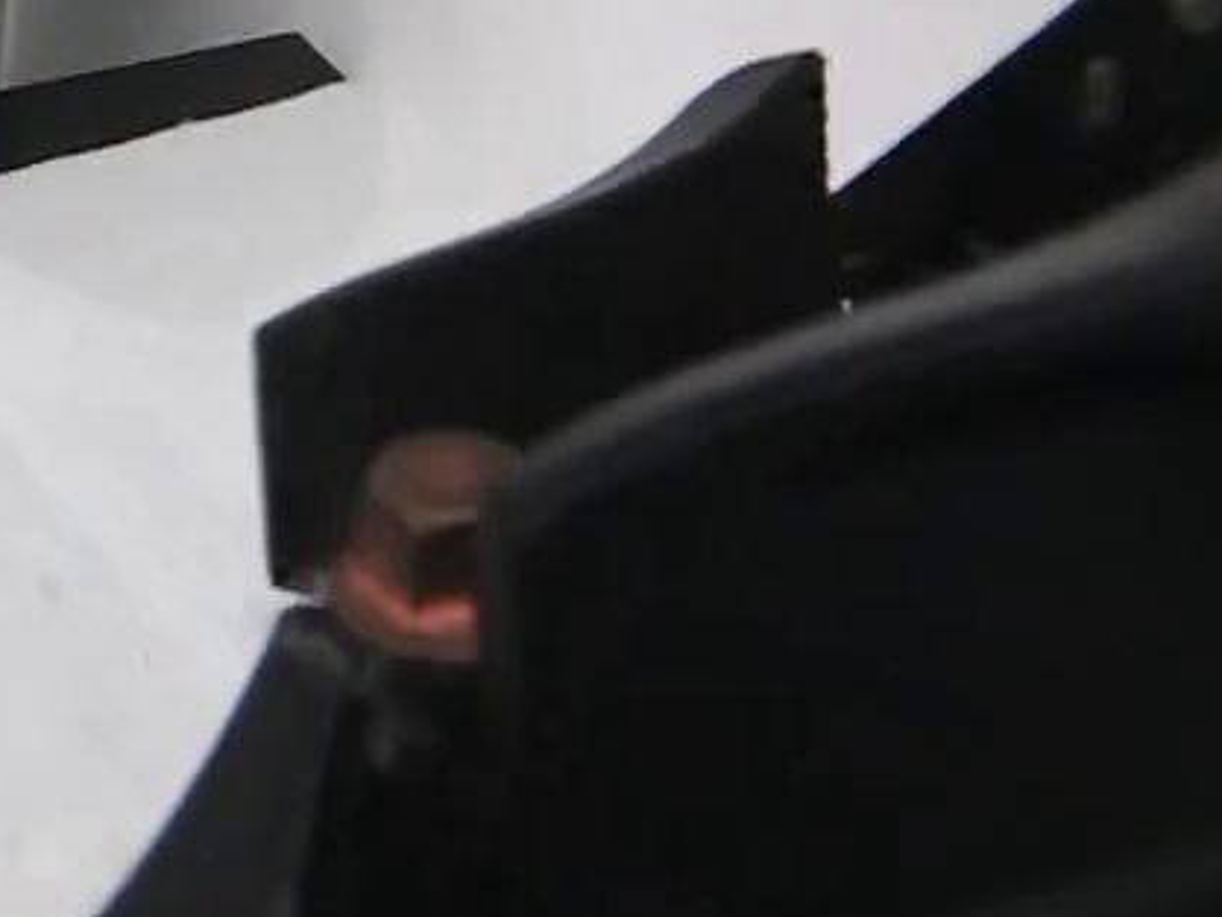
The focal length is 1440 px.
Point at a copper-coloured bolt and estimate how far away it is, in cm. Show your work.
Pixel: (402, 587)
Opposite edges: (395, 652), (442, 431)
Apparent size = √((442 − 395)² + (652 − 431)²) = 226 px
Real size ≈ 1.6 cm
Depth = focal length × real size / apparent size = 1440 × 1.6 / 226 = 10.2 cm
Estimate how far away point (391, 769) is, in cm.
9.7
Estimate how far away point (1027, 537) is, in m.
0.078
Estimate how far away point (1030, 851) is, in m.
0.079
